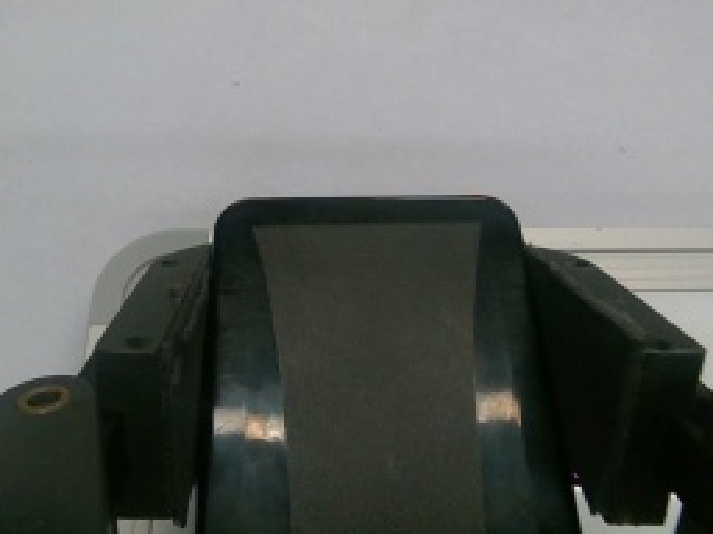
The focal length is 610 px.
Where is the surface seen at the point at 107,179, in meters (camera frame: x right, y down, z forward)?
(-0.069, -0.024, 0.162)

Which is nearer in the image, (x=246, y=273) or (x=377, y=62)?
(x=246, y=273)

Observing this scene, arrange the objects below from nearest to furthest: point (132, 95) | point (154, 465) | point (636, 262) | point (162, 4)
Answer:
point (154, 465)
point (636, 262)
point (132, 95)
point (162, 4)

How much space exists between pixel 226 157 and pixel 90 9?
0.269ft

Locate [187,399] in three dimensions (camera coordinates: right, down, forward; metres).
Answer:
(-0.021, 0.016, 0.073)

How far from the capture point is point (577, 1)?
220 mm

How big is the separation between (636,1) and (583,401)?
195mm

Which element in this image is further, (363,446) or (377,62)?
(377,62)

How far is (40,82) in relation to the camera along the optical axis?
179 mm

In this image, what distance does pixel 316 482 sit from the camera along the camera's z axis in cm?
7.0

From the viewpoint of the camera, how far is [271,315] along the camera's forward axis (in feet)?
0.265

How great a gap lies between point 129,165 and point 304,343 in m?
0.110

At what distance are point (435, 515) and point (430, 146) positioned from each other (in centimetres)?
12.7

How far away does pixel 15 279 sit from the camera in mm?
143

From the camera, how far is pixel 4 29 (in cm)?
19.0

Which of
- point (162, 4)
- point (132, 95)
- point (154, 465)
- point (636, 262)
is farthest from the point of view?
point (162, 4)

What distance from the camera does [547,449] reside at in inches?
3.01

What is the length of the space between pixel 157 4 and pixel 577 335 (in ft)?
0.604

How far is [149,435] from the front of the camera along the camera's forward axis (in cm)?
6.6

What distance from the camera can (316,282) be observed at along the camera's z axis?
83mm

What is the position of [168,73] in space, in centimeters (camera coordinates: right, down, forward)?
(-5.9, -6.0, 18.5)

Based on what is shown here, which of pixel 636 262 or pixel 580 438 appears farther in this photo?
pixel 636 262

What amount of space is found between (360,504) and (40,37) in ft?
0.619
